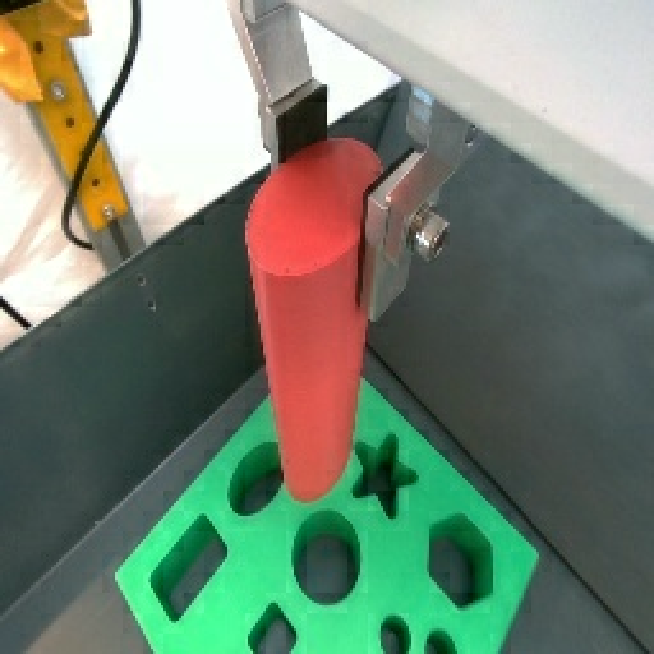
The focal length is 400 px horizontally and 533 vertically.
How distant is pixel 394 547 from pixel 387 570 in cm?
1.4

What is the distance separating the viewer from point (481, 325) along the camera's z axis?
0.378m

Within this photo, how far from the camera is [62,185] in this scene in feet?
1.045

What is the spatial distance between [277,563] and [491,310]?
253 millimetres

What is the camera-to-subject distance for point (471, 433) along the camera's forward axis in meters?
0.384

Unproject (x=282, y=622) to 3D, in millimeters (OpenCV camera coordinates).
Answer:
(-29, 175, 313)

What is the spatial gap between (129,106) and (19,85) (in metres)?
0.133

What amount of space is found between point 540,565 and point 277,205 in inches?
13.78

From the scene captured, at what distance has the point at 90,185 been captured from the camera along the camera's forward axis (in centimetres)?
31.4

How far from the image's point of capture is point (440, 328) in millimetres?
401

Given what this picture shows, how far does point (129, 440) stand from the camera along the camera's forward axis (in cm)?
35.8

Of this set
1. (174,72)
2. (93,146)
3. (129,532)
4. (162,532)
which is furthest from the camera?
(174,72)

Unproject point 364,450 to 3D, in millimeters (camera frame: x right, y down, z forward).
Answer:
(39, 82, 352)

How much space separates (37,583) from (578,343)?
485 mm

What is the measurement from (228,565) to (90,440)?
0.144 meters

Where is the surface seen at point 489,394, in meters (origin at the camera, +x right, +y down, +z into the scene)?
(0.160, 0.048, 0.375)

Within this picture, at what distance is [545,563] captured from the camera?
345 millimetres

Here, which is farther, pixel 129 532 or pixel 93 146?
pixel 129 532

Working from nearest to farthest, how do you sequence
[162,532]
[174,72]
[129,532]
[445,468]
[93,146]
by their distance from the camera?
[93,146]
[162,532]
[445,468]
[129,532]
[174,72]

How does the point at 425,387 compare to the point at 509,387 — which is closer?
the point at 509,387

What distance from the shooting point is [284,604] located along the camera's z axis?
11.29 inches

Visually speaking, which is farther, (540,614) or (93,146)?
(540,614)

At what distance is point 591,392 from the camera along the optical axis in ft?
1.077
